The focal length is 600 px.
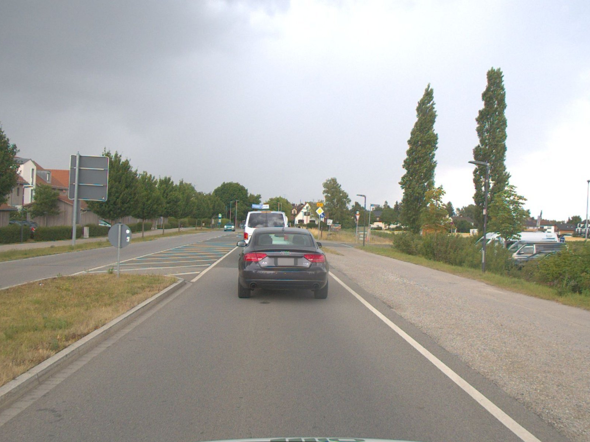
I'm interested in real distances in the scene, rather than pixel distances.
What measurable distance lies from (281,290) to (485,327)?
3773mm

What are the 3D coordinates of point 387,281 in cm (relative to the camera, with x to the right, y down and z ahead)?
(256, 161, 1658)

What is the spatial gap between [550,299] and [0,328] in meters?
12.6

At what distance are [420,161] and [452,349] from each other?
175ft

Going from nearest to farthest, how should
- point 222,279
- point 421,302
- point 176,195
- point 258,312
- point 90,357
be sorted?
point 90,357
point 258,312
point 421,302
point 222,279
point 176,195

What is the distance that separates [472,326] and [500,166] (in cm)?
5286

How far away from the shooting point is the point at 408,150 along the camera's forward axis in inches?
2358

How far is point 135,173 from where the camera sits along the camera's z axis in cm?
5239

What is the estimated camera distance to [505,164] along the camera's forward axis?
194ft

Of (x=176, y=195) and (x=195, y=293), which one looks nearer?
(x=195, y=293)

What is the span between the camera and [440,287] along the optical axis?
16.6 metres

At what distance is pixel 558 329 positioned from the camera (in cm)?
1008

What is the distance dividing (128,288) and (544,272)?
650 inches

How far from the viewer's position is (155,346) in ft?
23.7

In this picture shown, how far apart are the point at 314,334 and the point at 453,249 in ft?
102

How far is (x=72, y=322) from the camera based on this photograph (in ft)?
26.9

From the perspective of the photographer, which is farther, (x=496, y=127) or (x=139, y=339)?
(x=496, y=127)

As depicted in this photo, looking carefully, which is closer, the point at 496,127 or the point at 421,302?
the point at 421,302

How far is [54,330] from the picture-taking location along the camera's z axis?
767cm

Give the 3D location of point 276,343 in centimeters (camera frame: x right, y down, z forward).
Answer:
(-24, 148, 757)

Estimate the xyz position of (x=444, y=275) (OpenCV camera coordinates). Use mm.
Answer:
(5334, 1849, 21280)

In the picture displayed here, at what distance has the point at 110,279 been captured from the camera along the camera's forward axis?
14488mm

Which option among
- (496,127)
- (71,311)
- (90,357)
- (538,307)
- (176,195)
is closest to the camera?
(90,357)
